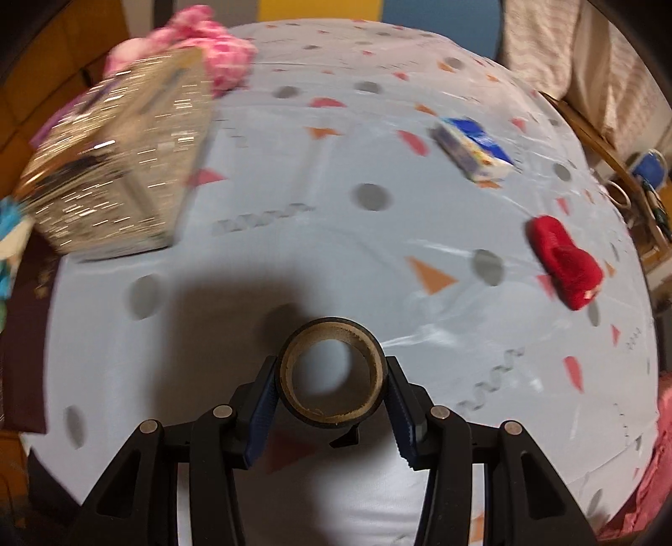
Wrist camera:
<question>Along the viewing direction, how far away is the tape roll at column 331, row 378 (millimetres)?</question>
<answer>129 millimetres.</answer>
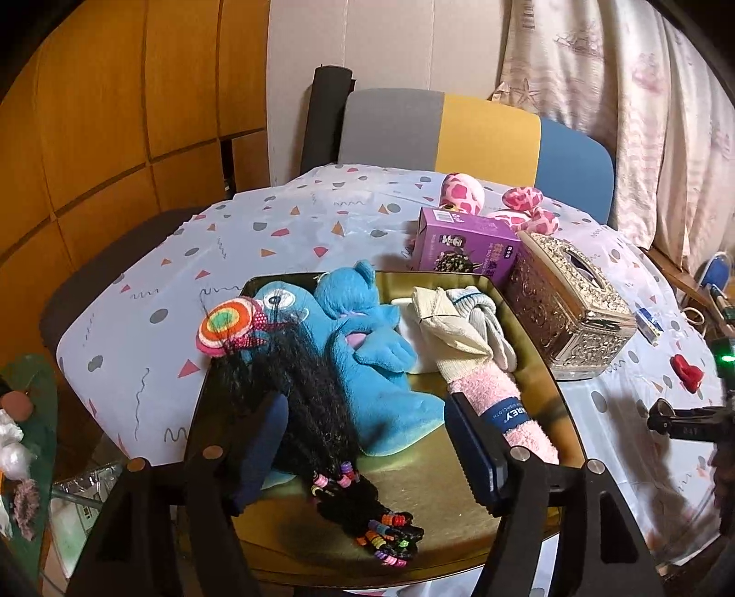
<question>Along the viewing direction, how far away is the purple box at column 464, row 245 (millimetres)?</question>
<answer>295 millimetres.</answer>
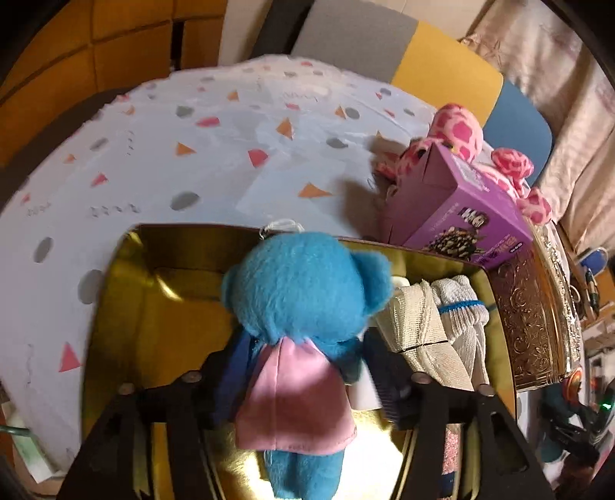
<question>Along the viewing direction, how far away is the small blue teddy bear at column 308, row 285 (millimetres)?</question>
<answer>94 millimetres.</answer>
